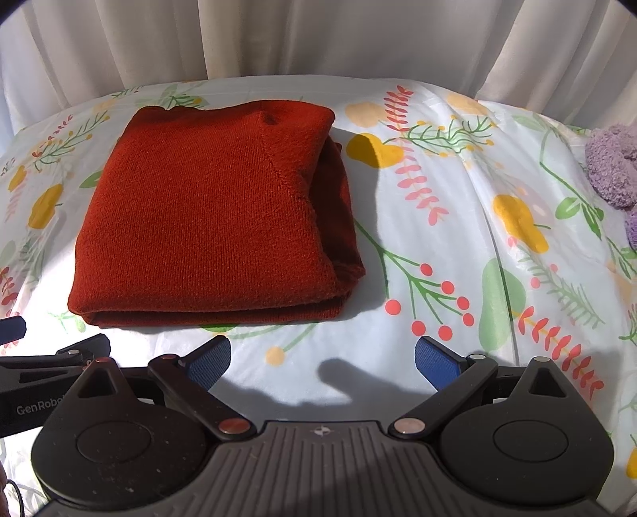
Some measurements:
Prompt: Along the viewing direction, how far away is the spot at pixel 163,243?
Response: 18.7 cm

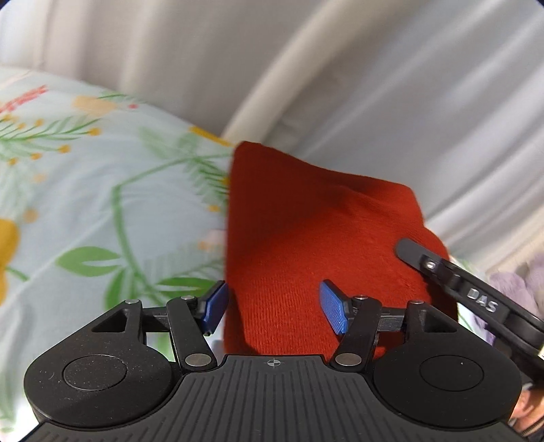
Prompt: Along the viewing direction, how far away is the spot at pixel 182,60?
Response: 27.7 cm

